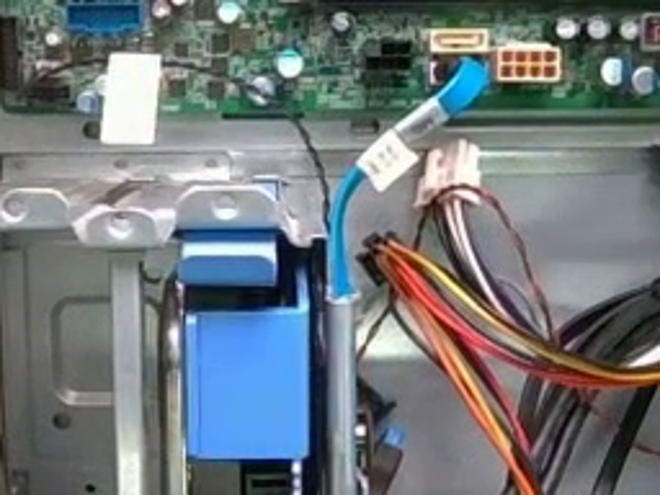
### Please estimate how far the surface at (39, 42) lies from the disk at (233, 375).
16.7 centimeters

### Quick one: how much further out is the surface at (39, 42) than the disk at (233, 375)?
12.5 centimeters

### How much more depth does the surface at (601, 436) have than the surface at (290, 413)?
16.3 centimeters

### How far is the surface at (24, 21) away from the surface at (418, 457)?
18.8 centimeters

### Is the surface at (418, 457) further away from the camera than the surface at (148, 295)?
yes

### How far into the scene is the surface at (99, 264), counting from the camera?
32.8 centimeters

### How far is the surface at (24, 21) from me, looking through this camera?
30.1 centimeters

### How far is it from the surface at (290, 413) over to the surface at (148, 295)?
3.3 centimeters

